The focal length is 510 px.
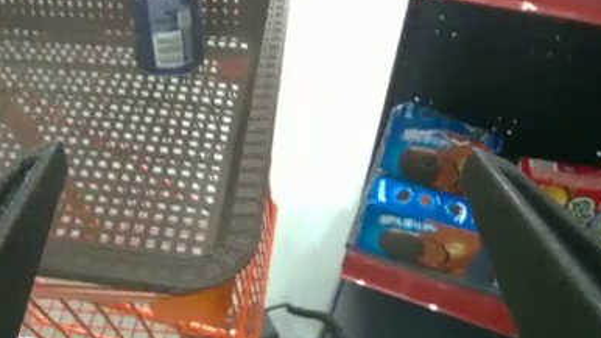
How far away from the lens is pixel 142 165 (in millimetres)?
381

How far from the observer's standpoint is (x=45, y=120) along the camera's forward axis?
405 millimetres

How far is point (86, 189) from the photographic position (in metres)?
0.362

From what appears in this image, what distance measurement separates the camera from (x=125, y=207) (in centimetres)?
35.7

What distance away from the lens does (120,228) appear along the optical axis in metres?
0.346

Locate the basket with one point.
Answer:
(238, 242)

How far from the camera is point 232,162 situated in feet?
1.279

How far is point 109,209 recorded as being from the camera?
355 millimetres

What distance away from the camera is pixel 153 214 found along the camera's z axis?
356 millimetres
